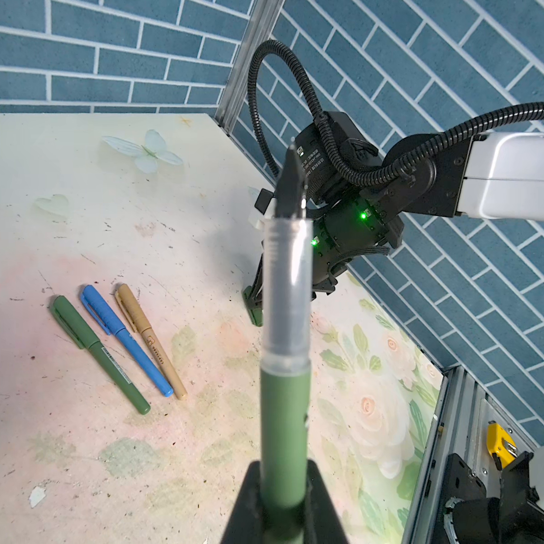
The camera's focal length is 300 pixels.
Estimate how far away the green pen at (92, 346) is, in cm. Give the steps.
Physical size ≈ 13.5 cm
Edges: (54, 299), (145, 413)
Size in pixels = √((145 − 54)² + (413 − 299)²) = 146 px
Distance = focal length × physical size ÷ size in pixels = 300 × 13.5 ÷ 146 = 27.7 cm
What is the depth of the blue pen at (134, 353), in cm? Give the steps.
Physical size ≈ 13.5 cm
Edges: (83, 289), (169, 396)
Size in pixels = √((169 − 83)² + (396 − 289)²) = 137 px
Distance = focal length × physical size ÷ size in pixels = 300 × 13.5 ÷ 137 = 29.6 cm
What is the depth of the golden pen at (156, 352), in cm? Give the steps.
Physical size ≈ 13.3 cm
Edges: (118, 286), (182, 398)
Size in pixels = √((182 − 118)² + (398 − 286)²) = 129 px
Distance = focal length × physical size ÷ size in pixels = 300 × 13.3 ÷ 129 = 30.9 cm
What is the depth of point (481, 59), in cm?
43.2
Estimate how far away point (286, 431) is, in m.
0.070
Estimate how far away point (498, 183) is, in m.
0.217
